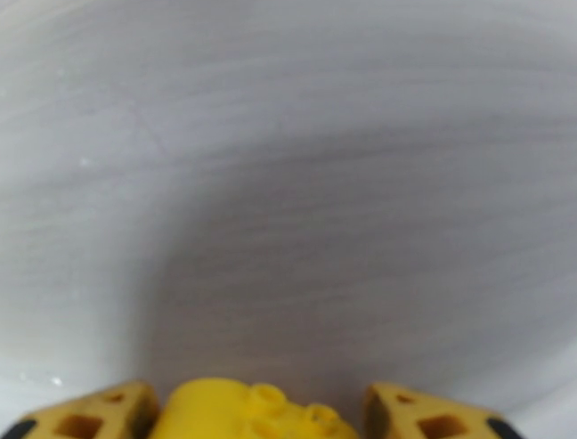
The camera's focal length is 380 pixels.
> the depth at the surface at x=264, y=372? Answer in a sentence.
In this image, the depth of the surface at x=264, y=372 is roughly 9.4 cm.
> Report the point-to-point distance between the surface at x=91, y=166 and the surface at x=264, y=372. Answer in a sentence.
The vector from the surface at x=91, y=166 to the surface at x=264, y=372 has a length of 7.2 cm.
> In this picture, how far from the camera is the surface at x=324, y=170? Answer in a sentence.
From where the picture was taken, the surface at x=324, y=170 is about 8.9 cm away.
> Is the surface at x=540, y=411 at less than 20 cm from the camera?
Yes.
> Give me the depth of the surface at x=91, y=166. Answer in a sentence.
Relative to the camera, the surface at x=91, y=166 sits at a depth of 8.9 cm.
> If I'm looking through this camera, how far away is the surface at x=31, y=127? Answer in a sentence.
Measured from the camera, the surface at x=31, y=127 is 8.7 cm away.
